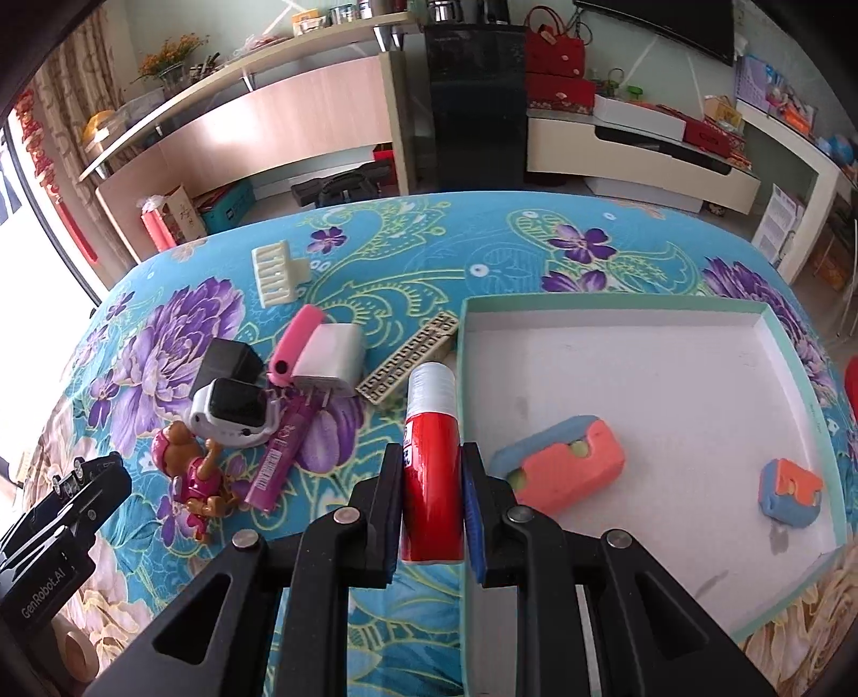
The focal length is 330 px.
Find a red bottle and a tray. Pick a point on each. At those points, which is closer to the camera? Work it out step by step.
Red bottle: at (430, 446), depth ≈ 10.4 cm
Tray: at (701, 385), depth ≈ 17.4 cm
Compare the depths: 10.4 < 17.4
Closer: red bottle
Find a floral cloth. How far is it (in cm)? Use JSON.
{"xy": [391, 262], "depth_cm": 27.3}
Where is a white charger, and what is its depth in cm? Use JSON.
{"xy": [328, 364], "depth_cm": 19.5}
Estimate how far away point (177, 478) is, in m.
0.151
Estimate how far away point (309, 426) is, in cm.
20.1
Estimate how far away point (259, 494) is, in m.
0.165
